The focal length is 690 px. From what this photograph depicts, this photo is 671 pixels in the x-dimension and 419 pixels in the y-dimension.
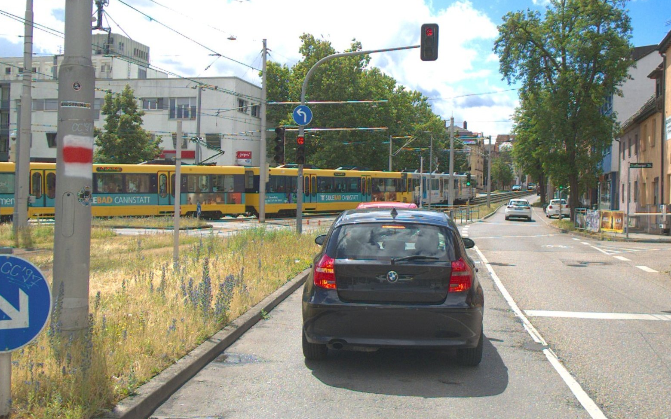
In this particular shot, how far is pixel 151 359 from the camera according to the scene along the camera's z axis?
19.3 feet

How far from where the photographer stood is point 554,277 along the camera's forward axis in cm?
1435

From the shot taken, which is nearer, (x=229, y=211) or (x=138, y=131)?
(x=229, y=211)

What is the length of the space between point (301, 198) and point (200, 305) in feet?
140

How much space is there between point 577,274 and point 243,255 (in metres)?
7.03

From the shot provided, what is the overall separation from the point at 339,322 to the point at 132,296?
4.71 m

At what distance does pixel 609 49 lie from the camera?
36.3 meters

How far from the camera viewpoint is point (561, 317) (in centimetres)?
935

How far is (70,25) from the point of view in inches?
258

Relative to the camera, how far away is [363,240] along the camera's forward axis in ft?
25.0

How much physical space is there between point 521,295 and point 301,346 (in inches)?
217

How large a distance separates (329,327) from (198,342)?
5.27 feet

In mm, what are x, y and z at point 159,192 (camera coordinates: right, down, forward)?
(-10974, -1024, 43532)

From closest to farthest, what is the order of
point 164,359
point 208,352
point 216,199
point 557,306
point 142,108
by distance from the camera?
point 164,359 < point 208,352 < point 557,306 < point 216,199 < point 142,108

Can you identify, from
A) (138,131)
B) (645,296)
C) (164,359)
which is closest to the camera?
(164,359)

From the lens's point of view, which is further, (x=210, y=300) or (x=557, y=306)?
(x=557, y=306)

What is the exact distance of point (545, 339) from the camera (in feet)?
25.9

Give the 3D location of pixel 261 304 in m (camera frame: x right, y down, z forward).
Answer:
(-1.02, 1.23, 9.55)

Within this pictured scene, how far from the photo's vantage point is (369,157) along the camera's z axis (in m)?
77.6

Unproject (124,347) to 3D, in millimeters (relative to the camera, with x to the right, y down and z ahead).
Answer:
(-1797, 1125, 5995)

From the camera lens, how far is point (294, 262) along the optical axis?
1376 centimetres

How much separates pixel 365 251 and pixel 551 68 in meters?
40.0
